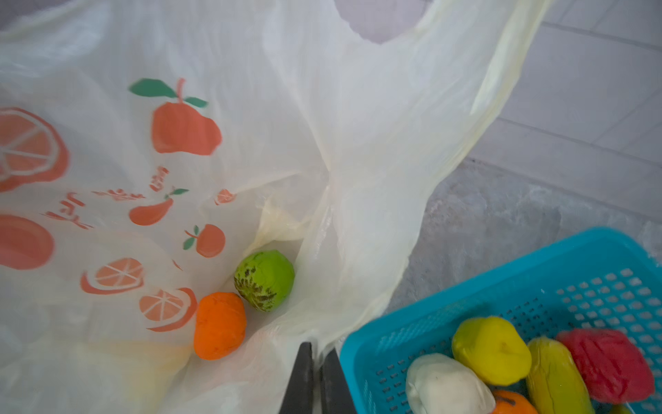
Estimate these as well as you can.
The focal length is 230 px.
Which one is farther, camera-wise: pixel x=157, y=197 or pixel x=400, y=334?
pixel x=400, y=334
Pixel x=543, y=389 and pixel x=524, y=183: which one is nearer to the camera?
pixel x=543, y=389
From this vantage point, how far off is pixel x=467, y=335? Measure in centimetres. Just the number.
27.7
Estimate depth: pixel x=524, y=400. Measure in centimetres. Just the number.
25.0
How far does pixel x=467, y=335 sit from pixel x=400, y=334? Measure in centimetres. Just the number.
9.1
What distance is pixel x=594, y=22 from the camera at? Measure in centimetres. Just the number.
27.4
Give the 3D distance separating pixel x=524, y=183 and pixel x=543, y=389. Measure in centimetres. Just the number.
32.9
